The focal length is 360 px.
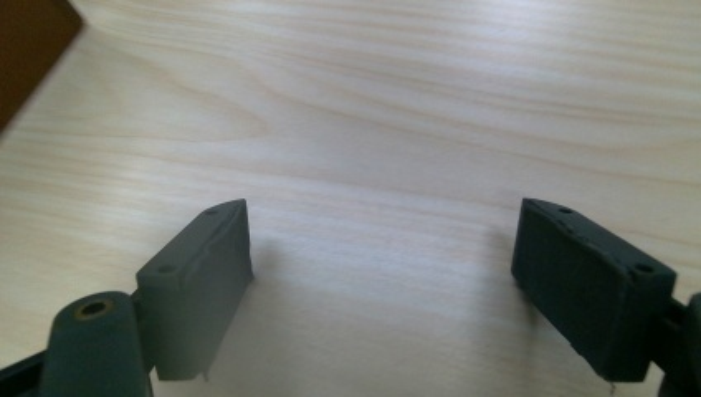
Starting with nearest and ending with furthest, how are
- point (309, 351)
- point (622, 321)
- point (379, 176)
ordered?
point (622, 321), point (309, 351), point (379, 176)

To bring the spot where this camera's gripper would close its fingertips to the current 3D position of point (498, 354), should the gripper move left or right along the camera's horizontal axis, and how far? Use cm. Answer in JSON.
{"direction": "right", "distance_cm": 3.2}

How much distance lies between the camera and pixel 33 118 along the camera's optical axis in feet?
0.435

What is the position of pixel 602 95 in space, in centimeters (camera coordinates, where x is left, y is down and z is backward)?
(-9.3, -3.8, -13.1)

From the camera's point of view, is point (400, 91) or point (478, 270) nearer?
point (478, 270)

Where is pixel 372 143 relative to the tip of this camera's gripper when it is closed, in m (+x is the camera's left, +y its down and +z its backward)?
(0.001, -0.026, -0.013)

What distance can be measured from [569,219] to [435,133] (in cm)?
5.9

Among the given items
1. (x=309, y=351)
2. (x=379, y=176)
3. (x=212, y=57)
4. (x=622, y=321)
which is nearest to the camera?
(x=622, y=321)

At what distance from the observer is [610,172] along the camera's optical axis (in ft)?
0.392

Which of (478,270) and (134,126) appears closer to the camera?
(478,270)

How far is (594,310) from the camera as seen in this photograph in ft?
0.218

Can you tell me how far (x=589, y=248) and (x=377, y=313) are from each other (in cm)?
5.7

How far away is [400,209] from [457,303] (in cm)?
3.3

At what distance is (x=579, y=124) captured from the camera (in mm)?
127

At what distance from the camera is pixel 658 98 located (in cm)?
13.0

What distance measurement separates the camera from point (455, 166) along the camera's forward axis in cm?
12.2

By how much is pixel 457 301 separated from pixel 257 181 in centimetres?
7.4

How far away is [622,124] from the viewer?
4.98 inches

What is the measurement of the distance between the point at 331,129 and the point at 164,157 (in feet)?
0.195

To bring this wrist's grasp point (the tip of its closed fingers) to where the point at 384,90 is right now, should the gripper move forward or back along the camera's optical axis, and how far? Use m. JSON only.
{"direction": "forward", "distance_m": 0.022}

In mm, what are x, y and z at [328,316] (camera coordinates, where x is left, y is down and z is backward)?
(6, 34, -104)

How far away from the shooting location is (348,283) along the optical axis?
0.107m

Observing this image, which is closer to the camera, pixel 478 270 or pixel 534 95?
pixel 478 270

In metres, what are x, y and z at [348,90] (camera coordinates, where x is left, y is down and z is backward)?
(0.001, -0.040, -0.135)

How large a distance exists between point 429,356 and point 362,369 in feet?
0.061

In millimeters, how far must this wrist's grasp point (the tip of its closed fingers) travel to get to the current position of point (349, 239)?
11

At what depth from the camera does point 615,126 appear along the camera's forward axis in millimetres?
126
